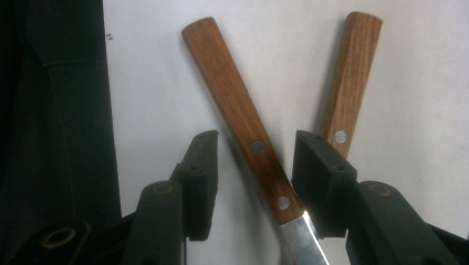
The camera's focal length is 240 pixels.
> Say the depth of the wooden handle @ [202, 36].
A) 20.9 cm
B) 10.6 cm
B) 10.6 cm
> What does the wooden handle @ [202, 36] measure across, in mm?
14 mm
